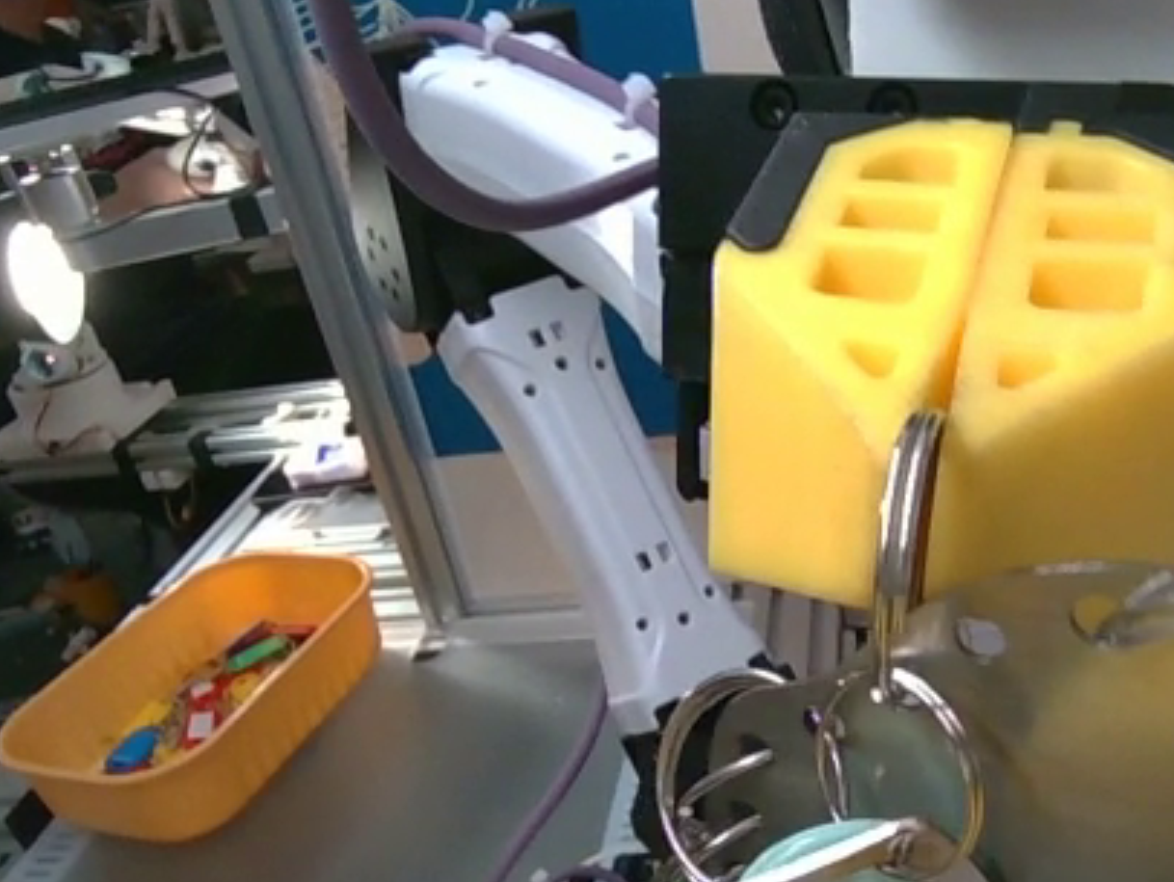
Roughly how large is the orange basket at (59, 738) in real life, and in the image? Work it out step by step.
Actual size: about 24.8 cm
Edges: (61, 814), (365, 569)
Size in pixels = sqrt((365 - 61)^2 + (814 - 569)^2) = 390 px
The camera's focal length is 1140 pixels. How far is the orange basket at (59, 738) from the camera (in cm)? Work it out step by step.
Distance from the camera = focal length * actual size / size in pixels = 1140 * 24.8 / 390 = 72.5 cm
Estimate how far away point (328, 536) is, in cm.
100.5
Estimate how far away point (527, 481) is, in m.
0.490
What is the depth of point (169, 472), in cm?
122.3
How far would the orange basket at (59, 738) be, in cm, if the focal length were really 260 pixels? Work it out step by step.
Distance from the camera = focal length * actual size / size in pixels = 260 * 24.8 / 390 = 16.5 cm
